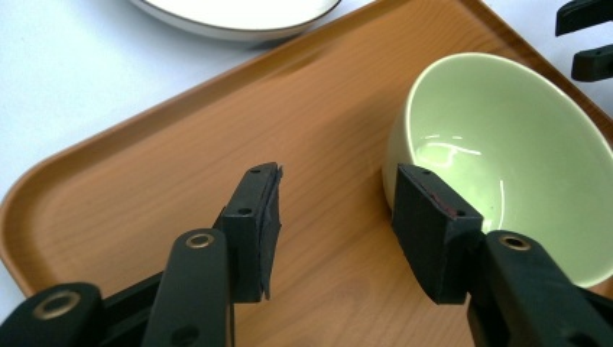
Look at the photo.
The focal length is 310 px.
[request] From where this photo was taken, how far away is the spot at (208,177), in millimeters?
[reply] approx. 172 mm
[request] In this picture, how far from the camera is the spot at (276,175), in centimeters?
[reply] approx. 10.2 cm
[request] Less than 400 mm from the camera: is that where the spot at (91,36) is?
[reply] yes
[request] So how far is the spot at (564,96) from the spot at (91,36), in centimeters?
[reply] approx. 27.7 cm
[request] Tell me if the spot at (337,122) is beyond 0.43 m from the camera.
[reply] no
